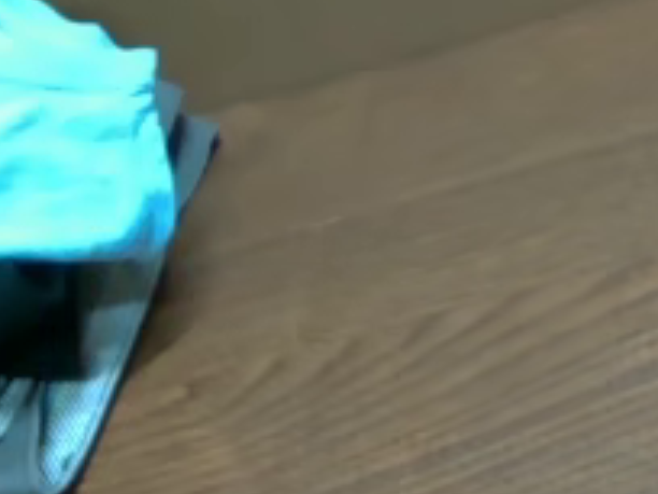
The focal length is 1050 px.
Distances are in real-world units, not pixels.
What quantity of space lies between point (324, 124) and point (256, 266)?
4.99 inches

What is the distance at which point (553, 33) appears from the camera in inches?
22.66

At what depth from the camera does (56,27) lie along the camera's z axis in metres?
0.450

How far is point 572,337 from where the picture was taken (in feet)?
1.204

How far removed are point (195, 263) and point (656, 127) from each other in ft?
0.717

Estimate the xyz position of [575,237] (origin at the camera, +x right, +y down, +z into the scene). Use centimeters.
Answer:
(10.0, -0.4, 41.5)

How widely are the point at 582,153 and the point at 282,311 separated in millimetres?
152

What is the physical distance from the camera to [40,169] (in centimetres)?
39.6

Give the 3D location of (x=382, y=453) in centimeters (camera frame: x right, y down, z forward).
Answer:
(1.8, 6.8, 34.9)

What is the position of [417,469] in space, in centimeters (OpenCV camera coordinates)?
(2.9, 7.1, 33.9)

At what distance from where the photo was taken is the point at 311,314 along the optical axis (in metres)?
0.425

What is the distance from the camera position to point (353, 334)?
40.7cm

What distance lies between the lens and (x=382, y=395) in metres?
0.374

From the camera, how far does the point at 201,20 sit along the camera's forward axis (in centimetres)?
59.0

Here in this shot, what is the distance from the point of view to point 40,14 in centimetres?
45.7
